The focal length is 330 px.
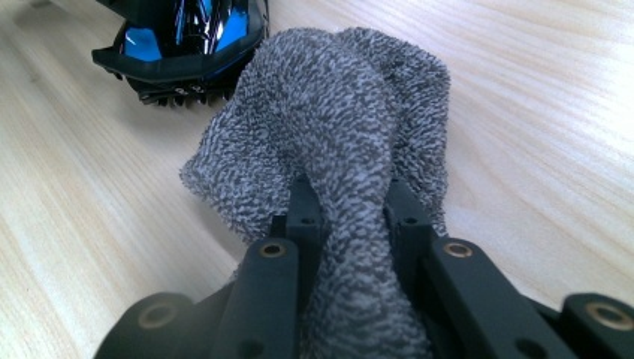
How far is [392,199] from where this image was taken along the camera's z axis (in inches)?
3.16

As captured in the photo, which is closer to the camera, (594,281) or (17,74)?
(594,281)

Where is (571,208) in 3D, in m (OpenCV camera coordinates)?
(0.095, 0.011, 0.120)

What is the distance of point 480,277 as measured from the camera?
6.1cm

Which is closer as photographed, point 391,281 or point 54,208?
point 391,281

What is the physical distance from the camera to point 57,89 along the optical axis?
16.6 centimetres

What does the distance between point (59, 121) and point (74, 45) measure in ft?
0.183

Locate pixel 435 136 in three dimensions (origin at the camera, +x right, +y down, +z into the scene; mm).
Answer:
(36, -13, 97)

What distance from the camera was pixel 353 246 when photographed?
0.070 meters

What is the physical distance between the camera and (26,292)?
0.388 feet

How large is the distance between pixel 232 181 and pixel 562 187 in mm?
123

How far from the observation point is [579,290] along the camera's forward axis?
0.351 feet

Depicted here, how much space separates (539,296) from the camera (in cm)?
10.7

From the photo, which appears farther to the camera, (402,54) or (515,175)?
(515,175)

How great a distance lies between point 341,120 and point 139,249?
0.093m

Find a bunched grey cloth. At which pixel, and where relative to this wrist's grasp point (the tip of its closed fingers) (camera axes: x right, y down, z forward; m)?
[344, 112], offset (-0.002, -0.026, -0.028)

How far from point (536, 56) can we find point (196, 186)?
0.166 metres

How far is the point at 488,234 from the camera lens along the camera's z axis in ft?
0.385
